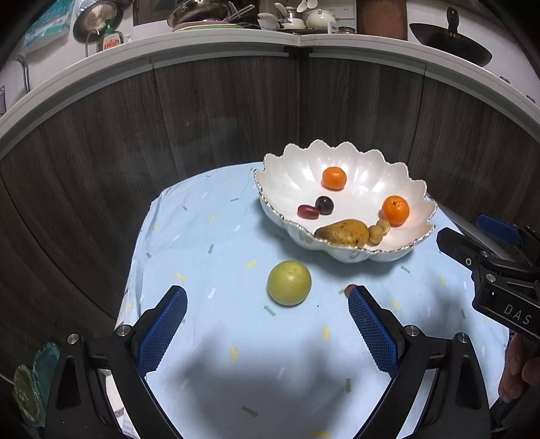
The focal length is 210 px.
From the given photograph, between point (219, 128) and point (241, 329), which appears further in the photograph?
point (219, 128)

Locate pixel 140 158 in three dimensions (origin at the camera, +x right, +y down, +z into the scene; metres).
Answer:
(-0.272, -0.152, 0.365)

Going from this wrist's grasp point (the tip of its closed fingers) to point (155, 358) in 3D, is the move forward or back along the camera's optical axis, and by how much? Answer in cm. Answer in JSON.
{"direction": "back", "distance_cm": 6.5}

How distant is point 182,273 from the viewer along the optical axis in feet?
0.808

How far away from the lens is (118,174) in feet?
1.127

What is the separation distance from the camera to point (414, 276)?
8.88 inches

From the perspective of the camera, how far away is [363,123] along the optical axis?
1.552 feet

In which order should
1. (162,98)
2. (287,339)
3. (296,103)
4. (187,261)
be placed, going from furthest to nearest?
(296,103), (162,98), (187,261), (287,339)

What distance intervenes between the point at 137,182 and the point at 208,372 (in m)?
0.404

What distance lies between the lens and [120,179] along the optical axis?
353mm

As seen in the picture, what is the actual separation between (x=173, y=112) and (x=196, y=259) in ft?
1.063

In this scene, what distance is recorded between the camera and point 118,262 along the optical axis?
433 mm

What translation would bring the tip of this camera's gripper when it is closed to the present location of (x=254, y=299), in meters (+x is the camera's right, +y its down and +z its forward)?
(-0.014, 0.044, 0.093)

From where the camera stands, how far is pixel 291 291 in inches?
7.55

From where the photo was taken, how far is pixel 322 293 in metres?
0.226

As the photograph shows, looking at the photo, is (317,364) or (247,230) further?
(247,230)

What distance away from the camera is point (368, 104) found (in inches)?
16.83

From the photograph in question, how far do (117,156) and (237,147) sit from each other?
0.316 m

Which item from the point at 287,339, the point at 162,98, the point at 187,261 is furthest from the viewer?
the point at 162,98

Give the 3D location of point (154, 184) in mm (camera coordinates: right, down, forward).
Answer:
(-260, -104, 420)

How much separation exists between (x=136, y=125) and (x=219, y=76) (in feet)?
0.718

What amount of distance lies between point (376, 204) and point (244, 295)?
267 millimetres

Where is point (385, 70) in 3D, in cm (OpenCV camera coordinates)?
(28.7, -38.7, 33.1)

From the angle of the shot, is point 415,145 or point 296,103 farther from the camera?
point 296,103

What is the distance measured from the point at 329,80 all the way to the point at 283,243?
0.504 meters

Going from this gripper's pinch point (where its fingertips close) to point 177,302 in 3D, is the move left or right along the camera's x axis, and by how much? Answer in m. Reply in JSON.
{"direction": "left", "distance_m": 0.045}

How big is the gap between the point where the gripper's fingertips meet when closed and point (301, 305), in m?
0.106
